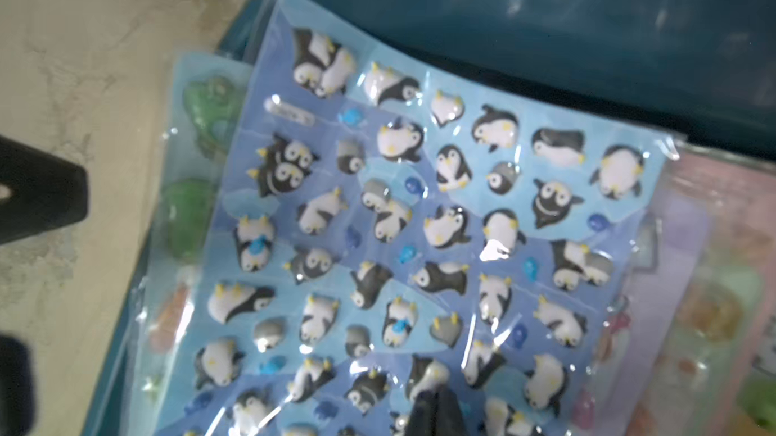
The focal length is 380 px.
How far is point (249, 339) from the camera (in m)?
0.103
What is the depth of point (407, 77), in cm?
10.1
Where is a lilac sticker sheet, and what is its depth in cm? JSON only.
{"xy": [429, 213], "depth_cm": 10.2}
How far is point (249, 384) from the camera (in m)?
0.104
